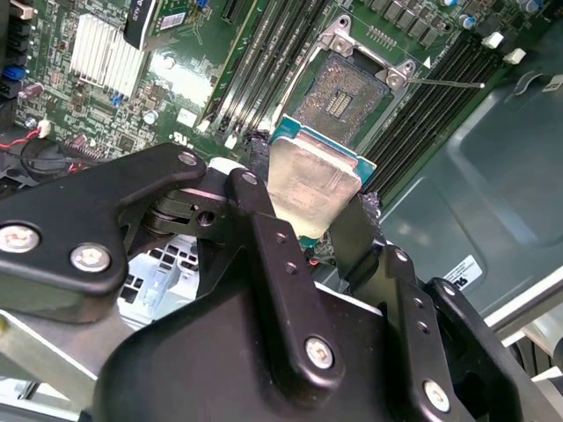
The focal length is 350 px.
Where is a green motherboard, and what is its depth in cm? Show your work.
Location: (231, 83)
Endpoints: (34, 97), (483, 97)
Size in pixels = 483 - 34 = 449 px
Actual size ~ 33.7 cm
Distance = focal length * actual size / size in pixels = 350 * 33.7 / 449 = 26.3 cm
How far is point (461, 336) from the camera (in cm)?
9.9
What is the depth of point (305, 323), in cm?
6.6
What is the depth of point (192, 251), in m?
0.360
